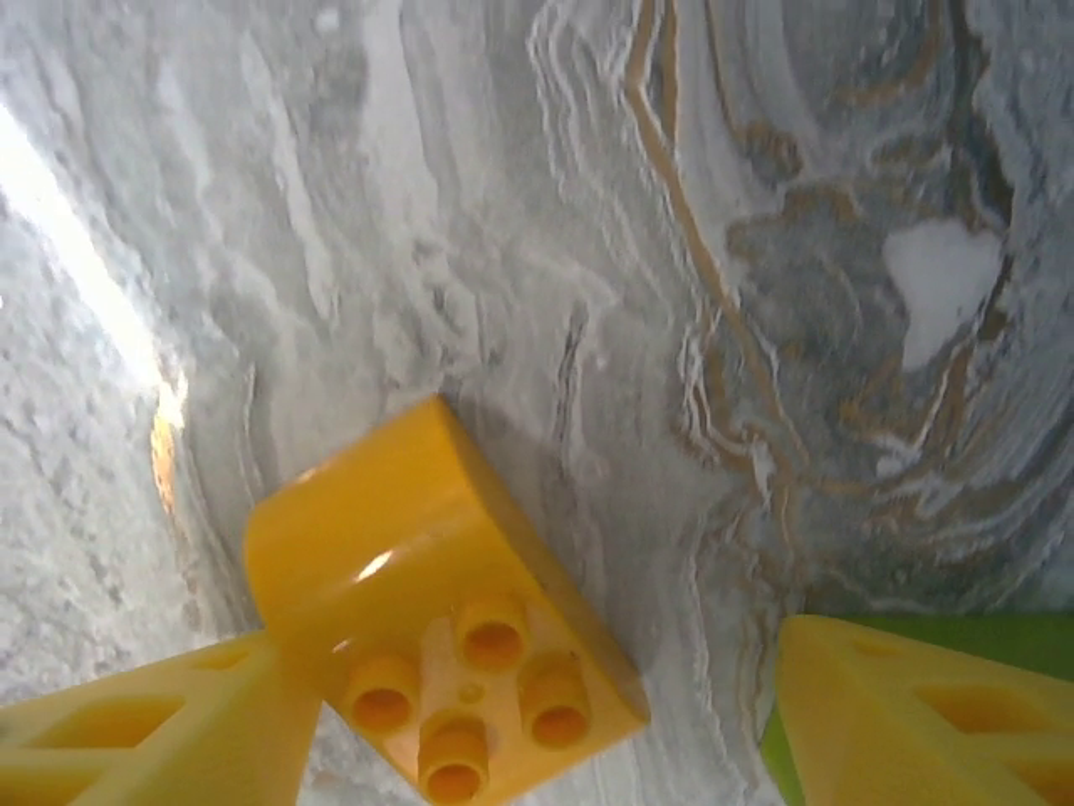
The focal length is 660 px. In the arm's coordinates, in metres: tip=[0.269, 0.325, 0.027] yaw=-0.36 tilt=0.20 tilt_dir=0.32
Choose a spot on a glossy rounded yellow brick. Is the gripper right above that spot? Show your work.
Glossy rounded yellow brick: at (403, 554)
Going straight down, the gripper lands at: (546, 651)
Error right in the picture ≈ -0.018 m
Error up in the picture ≈ 0.022 m
Picture right, in the arm's axes = (cos(yaw), sin(yaw)) = (cos(-0.36), sin(-0.36)) = (0.936, -0.352)
Picture up, in the arm's axes = (-sin(yaw), cos(yaw)) = (0.352, 0.936)
Move = error right · picture right + error up · picture up = -0.018 · (0.936, -0.352) + 0.022 · (0.352, 0.936) = (-0.009, 0.027) m
Goal = tip + move = (0.269, 0.325) + (-0.009, 0.027) = (0.260, 0.352) m
Distance to move = √((-0.009)² + 0.027²) = 0.028 m
Lined up (within 0.02 m)? 0.028 ≥ 0.02, so no
